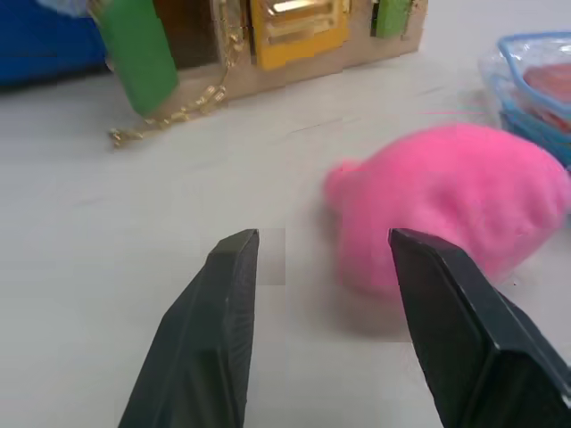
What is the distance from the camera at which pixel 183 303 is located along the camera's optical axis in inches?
2.65

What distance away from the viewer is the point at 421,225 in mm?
115

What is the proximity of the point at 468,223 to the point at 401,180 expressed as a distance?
2.7 cm

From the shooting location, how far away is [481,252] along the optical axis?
12.0cm

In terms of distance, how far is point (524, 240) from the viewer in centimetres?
12.3

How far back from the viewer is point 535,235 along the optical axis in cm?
12.3

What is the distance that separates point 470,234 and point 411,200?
23 mm

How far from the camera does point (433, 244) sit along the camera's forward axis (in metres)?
0.08

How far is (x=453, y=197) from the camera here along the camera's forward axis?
119 mm

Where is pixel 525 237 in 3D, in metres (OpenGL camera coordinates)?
(0.086, -0.008, -0.122)

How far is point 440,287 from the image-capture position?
0.07 meters

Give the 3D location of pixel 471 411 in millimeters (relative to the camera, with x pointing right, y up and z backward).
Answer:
(34, -36, -63)

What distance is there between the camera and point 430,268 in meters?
0.07

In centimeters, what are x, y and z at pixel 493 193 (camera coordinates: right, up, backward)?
(7.3, 0.7, -12.0)
